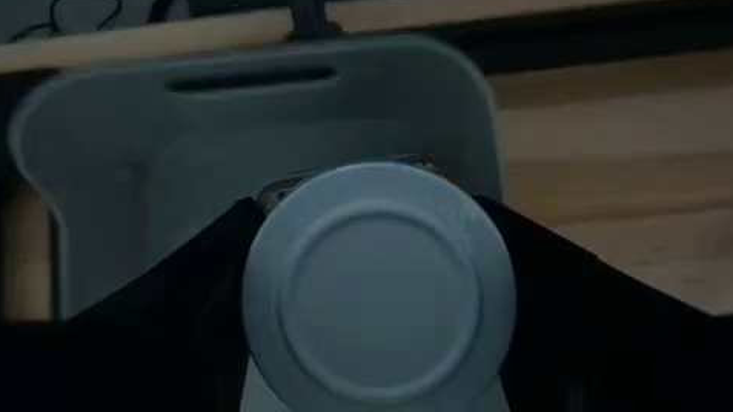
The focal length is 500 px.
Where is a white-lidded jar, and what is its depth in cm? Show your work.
Pixel: (377, 286)
Edge pixels: (243, 286), (515, 286)
Span in the image = 515 - 243 = 272 px
Physical span ≈ 4.5 cm
Depth = focal length · physical span / span in the image = 500 · 4.5 / 272 = 8.3 cm
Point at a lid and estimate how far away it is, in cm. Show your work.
Pixel: (280, 212)
Edge pixels: (243, 286), (514, 286)
Span in the image = 514 - 243 = 271 px
Physical span ≈ 4.4 cm
Depth = focal length · physical span / span in the image = 500 · 4.4 / 271 = 8.1 cm
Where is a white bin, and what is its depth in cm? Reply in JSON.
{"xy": [251, 136], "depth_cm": 22.2}
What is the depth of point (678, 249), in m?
0.203
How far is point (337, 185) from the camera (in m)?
0.085
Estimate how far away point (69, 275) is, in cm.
16.6
